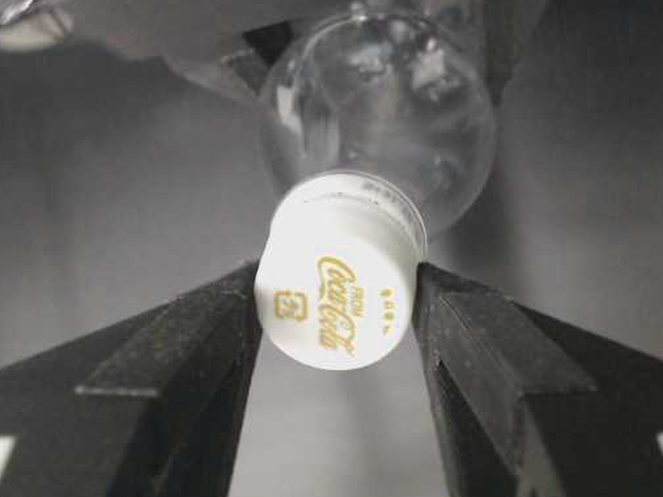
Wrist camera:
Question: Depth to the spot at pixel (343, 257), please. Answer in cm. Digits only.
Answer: 14.9

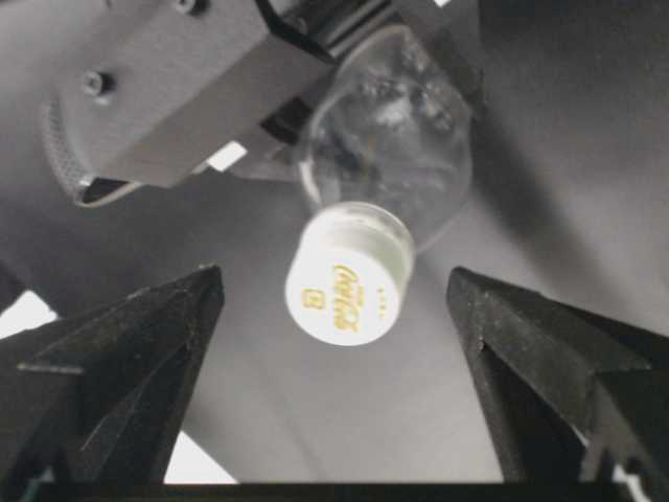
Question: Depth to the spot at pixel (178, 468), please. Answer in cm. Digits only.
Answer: 53.2

